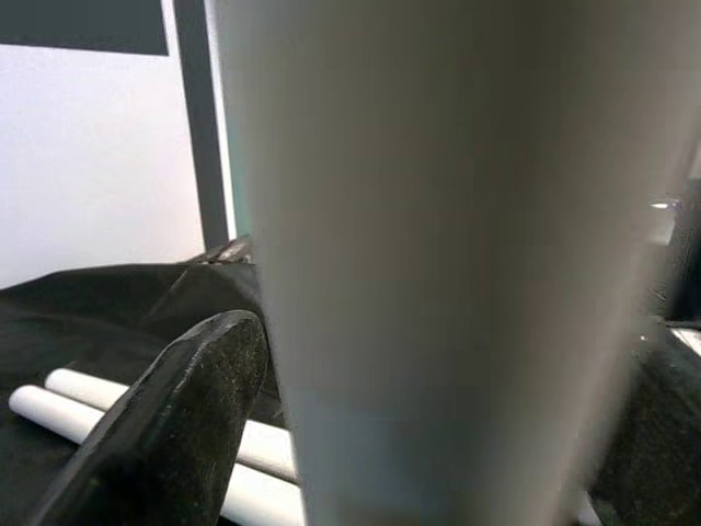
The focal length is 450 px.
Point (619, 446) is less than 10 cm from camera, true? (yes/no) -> yes
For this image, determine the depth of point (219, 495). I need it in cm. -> 7.7 cm.
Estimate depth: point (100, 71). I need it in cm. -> Depth: 55.2 cm.
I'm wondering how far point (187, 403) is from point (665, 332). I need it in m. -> approx 0.079 m
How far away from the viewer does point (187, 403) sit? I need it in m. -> Its depth is about 0.067 m.
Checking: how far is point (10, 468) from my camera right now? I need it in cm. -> The camera is 32.3 cm from point (10, 468).
